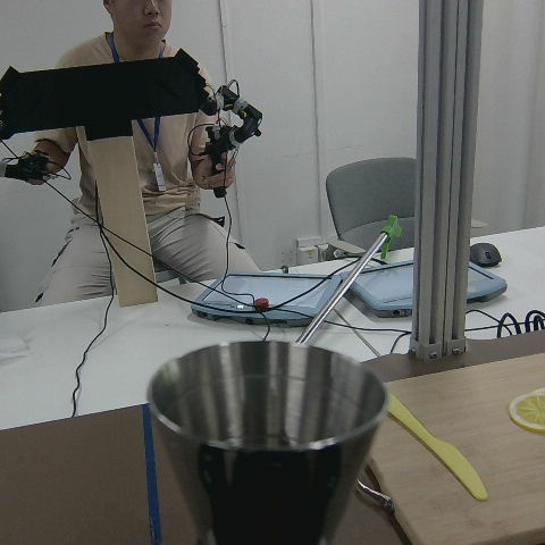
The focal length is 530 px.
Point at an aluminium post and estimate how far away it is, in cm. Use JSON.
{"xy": [445, 170], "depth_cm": 62.3}
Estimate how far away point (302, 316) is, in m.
1.053
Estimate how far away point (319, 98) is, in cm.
251.7
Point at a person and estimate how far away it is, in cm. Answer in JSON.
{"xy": [144, 149], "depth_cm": 161.5}
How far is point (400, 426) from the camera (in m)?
0.557
